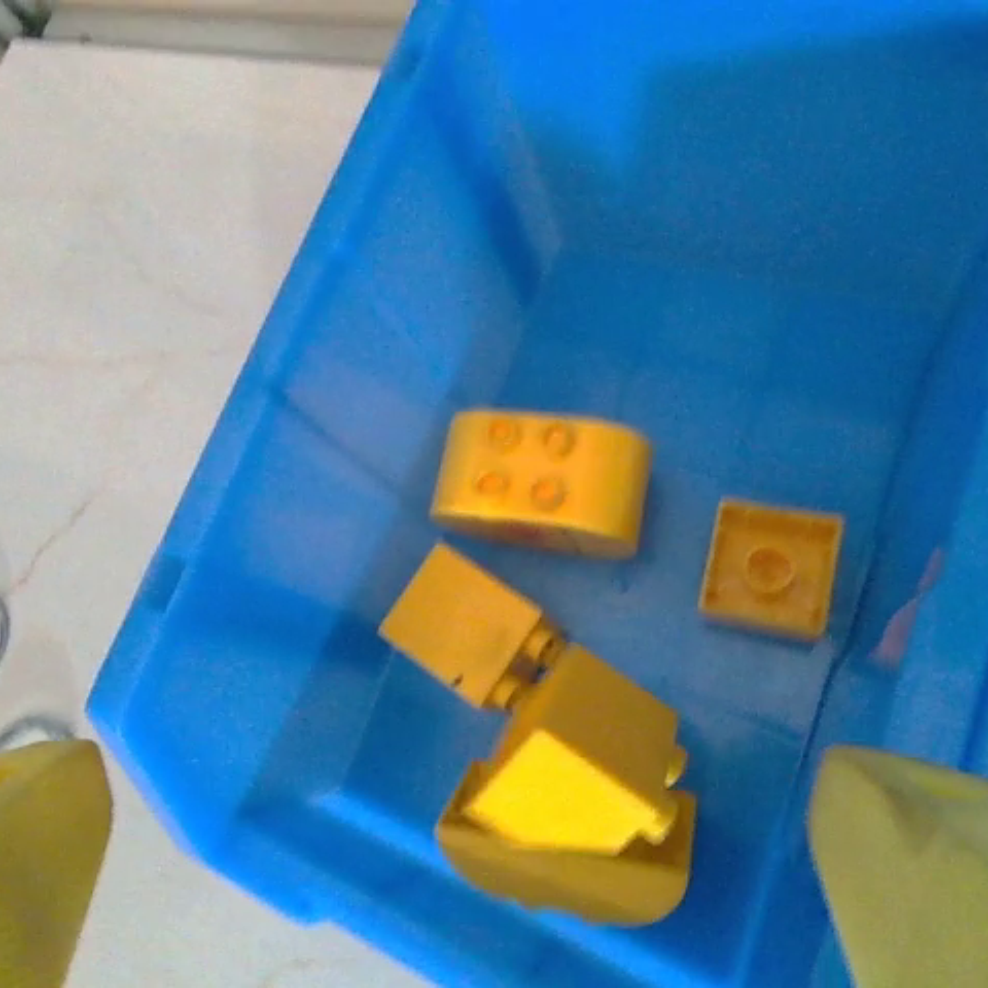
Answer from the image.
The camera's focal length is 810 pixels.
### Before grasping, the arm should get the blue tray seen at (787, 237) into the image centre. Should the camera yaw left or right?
right

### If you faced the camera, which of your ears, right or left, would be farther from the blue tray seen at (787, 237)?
right

